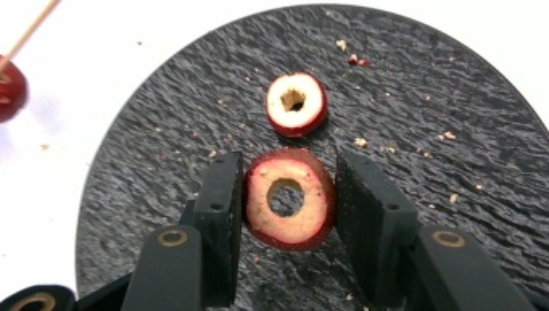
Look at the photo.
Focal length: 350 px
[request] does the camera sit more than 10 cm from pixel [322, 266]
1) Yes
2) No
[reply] 1)
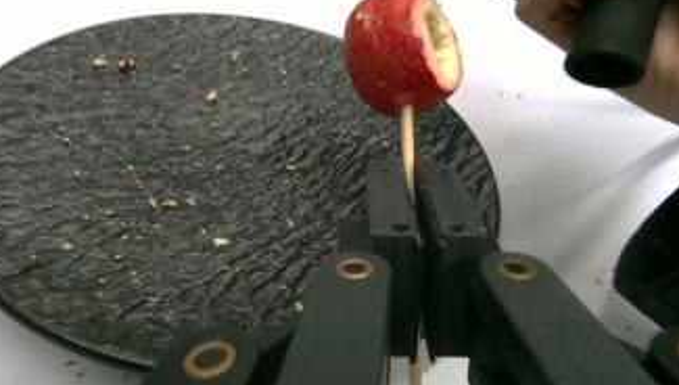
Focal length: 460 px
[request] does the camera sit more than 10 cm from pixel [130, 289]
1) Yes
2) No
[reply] 1)
